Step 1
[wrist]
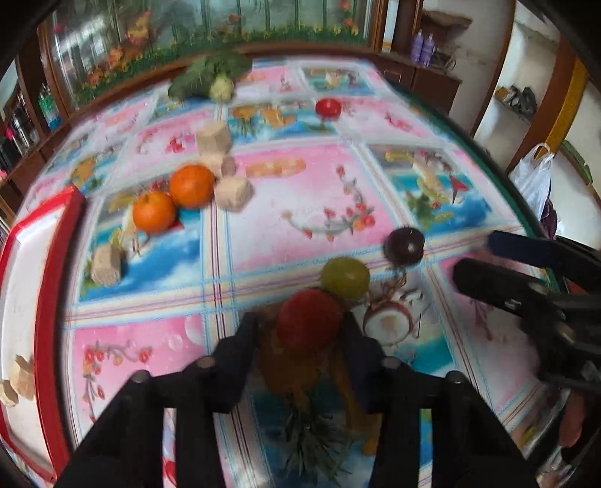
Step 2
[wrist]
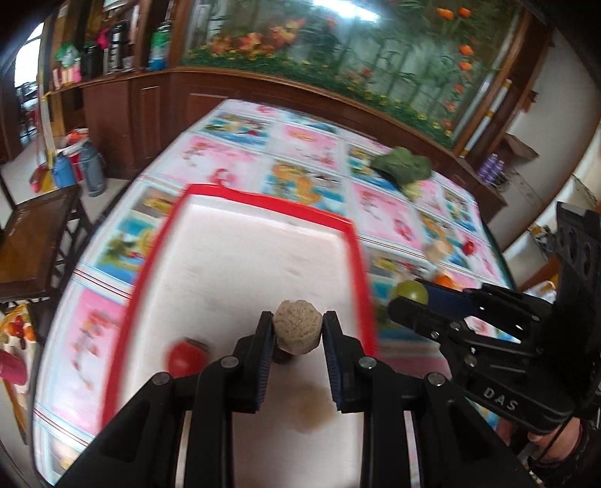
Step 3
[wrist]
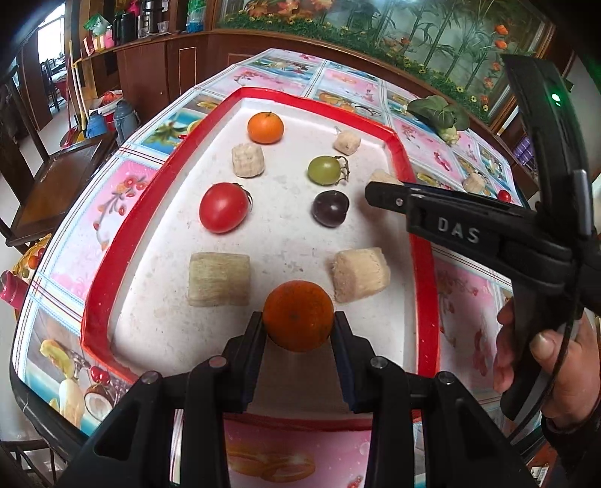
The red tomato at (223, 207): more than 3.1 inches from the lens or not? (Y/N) Y
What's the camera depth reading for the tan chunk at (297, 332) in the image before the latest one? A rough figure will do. 4 inches
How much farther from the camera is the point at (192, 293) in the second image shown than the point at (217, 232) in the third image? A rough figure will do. 2 inches
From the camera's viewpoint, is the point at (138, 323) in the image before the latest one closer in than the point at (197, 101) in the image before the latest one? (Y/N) Y
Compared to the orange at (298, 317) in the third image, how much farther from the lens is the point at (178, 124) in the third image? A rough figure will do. 4 inches
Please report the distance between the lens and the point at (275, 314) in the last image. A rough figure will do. 4 inches
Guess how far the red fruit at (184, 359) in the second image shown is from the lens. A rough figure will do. 5 inches
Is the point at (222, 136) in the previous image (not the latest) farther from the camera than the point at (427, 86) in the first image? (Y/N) N
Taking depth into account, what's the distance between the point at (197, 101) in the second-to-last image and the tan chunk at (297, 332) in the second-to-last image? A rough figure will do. 52 inches
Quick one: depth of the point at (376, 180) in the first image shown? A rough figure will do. 7 inches
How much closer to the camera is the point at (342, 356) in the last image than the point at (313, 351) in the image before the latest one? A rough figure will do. 4 inches
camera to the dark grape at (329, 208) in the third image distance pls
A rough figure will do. 6 inches
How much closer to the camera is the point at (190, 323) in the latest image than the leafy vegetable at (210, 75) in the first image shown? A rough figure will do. 5 inches
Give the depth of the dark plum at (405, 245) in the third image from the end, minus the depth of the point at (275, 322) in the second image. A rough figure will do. 1 inch
